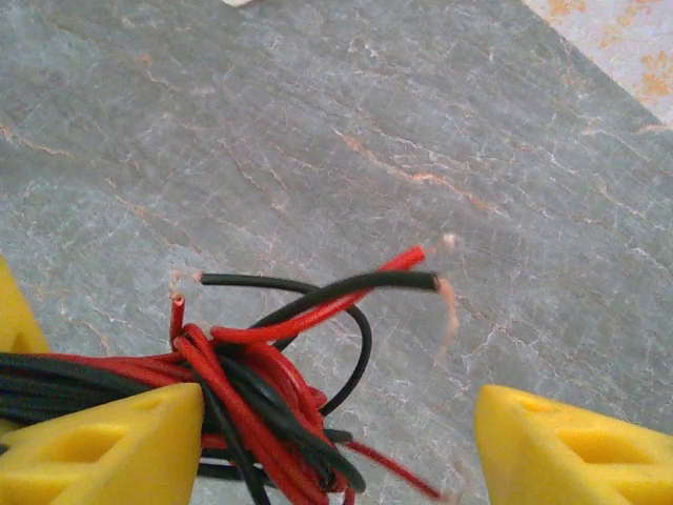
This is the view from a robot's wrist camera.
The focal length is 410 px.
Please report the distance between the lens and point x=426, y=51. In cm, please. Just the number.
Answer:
46.5
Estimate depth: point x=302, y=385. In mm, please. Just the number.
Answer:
101
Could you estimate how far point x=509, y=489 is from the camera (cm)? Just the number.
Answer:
7.7
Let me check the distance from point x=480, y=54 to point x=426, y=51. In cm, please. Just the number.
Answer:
6.3
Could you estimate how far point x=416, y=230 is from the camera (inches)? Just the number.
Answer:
14.9
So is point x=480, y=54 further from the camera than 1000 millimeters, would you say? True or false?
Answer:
false
